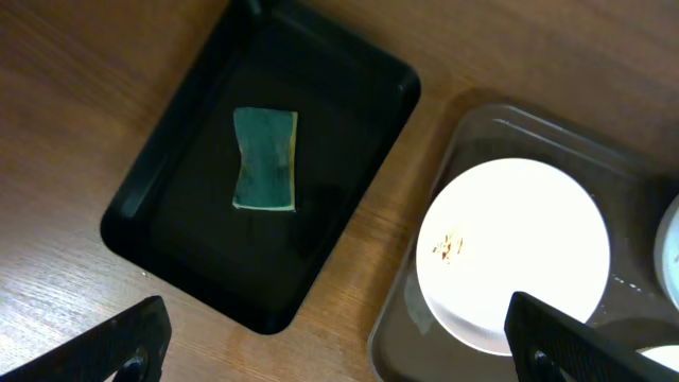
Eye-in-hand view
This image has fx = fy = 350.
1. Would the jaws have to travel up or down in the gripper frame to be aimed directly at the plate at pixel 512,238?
Shift down.
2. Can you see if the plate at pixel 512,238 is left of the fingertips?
no
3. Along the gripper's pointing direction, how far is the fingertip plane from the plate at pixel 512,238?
0.219 metres from the fingertips.
